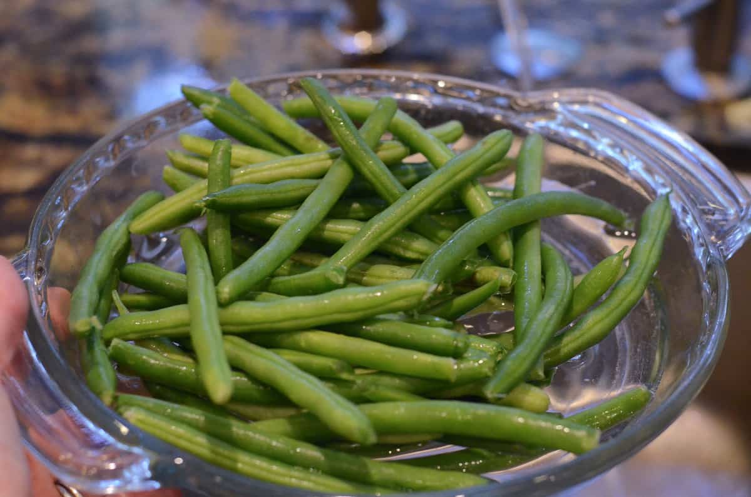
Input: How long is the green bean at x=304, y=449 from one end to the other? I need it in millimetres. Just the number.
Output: 110
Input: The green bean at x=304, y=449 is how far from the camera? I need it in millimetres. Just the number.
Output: 339
